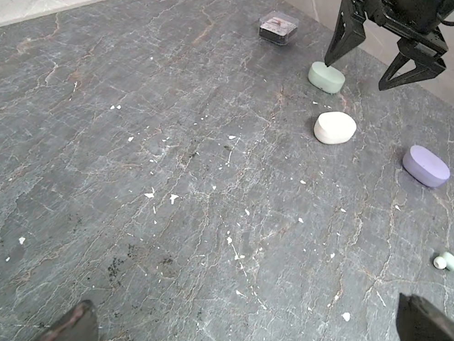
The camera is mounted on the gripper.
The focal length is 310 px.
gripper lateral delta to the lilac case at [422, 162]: 23.8 cm to the right
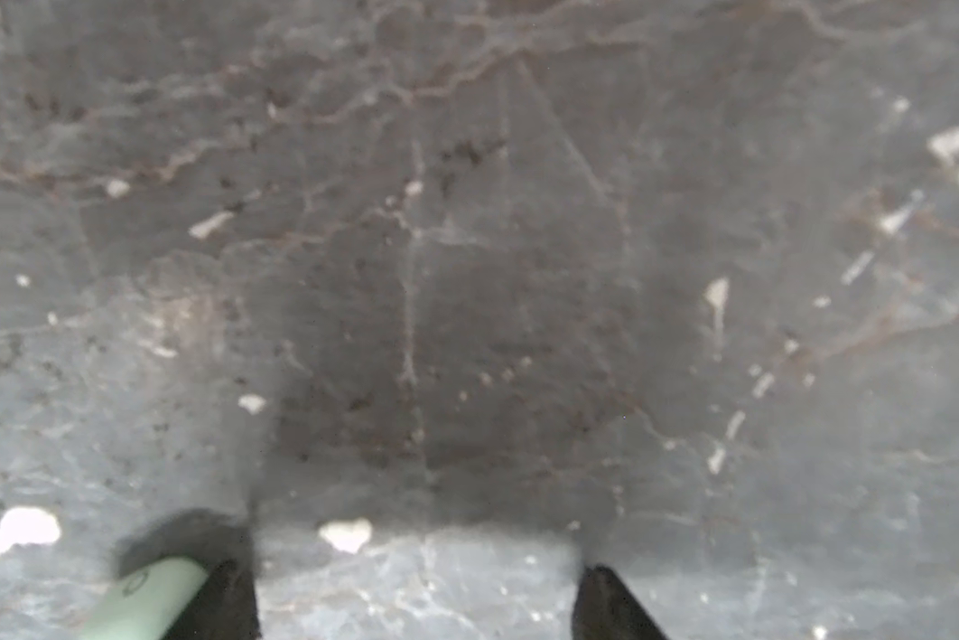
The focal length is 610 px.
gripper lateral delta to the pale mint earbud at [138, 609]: 4.2 cm to the left
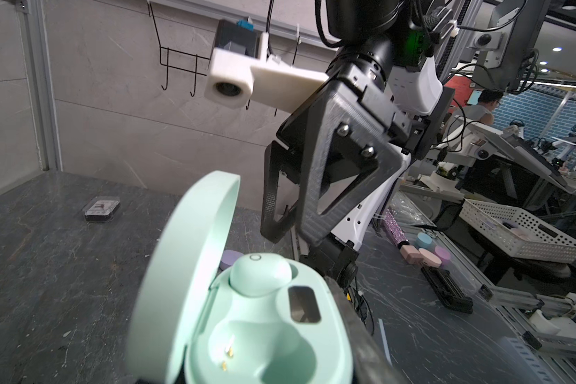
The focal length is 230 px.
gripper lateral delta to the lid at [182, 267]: 2.0 cm to the left
